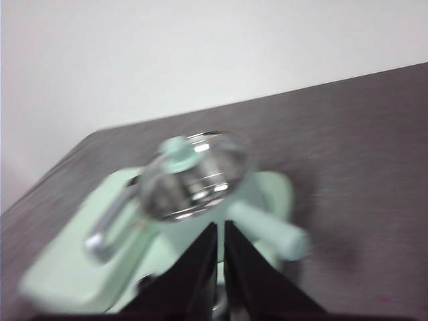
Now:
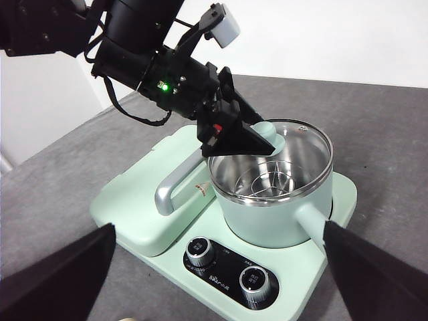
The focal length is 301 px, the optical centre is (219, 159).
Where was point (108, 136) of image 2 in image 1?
[38, 210]
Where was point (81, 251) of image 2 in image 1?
on the gripper
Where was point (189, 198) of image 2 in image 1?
[129, 239]
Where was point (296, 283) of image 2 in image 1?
hidden
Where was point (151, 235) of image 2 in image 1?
[94, 290]
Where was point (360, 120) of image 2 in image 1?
[278, 124]
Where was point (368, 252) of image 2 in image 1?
on the gripper
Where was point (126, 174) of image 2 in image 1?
[57, 238]
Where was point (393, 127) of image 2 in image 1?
[306, 122]
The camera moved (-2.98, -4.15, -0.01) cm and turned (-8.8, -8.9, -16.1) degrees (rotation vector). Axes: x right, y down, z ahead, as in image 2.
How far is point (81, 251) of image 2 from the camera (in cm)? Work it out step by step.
Match in image 1: it moves with the camera, so can't triangulate
Estimated depth ~ 9.7 cm
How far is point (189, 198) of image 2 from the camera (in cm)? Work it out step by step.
Match in image 1: (129, 239)
Lens distortion: small
With the camera's turn undone = (129, 239) rotated by (8.8, 8.9, 16.1) degrees = (168, 170)
Parallax in y = 170 - 198 = -28 px
Pixels from centre = 170 - 159 = 11 px
Depth = (focal length * move down - pixels from centre * move ahead) / parallax = (301 * (-4.15) - 11 * (-0.01)) / (-28) = (-1249.15 - (-0.11)) / (-28) = -1249.04 / (-28) = 44.6 cm
